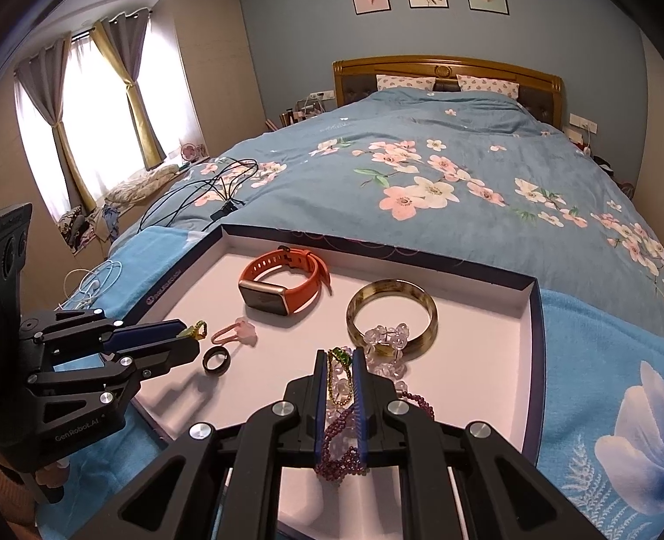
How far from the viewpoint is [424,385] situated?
138 mm

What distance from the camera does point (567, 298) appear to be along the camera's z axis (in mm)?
148

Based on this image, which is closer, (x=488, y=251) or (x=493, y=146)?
(x=488, y=251)

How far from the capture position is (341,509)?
0.091 metres

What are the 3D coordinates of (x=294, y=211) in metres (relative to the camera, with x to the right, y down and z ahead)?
(-0.065, -0.101, 0.448)

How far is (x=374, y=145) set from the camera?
0.619 metres

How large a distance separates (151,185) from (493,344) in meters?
2.295

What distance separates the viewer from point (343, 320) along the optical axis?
185 mm

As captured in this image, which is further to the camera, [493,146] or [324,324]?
[493,146]

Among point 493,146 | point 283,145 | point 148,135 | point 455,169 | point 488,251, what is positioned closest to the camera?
point 488,251

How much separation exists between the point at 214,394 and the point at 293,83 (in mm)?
2742

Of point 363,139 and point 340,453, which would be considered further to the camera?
point 363,139

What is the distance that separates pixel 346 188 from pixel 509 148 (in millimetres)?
747

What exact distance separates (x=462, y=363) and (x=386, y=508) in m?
0.096

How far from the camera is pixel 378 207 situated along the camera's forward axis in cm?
40.7

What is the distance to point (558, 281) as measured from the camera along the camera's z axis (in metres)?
0.260

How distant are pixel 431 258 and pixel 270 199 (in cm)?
37.9

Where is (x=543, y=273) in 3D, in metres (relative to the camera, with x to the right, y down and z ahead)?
(0.280, -0.002, 0.272)

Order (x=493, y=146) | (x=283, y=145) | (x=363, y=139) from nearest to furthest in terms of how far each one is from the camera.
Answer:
(x=363, y=139) < (x=493, y=146) < (x=283, y=145)

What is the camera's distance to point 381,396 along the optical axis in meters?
0.084

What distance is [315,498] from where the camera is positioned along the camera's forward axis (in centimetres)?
9.7

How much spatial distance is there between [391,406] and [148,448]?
0.172 meters

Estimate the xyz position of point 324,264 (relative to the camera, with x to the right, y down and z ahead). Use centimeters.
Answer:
(-0.6, -0.4, 20.6)
